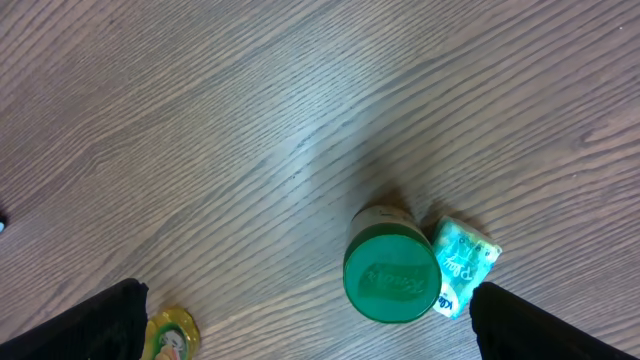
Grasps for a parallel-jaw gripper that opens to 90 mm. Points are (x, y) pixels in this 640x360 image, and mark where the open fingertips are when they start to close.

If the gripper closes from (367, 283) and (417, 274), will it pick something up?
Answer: No

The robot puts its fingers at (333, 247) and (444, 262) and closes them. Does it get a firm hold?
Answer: Yes

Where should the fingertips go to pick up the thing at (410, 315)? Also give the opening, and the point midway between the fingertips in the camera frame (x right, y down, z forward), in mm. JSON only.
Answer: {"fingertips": [[331, 270], [446, 250]], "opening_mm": 87, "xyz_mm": [53, 62, 244]}

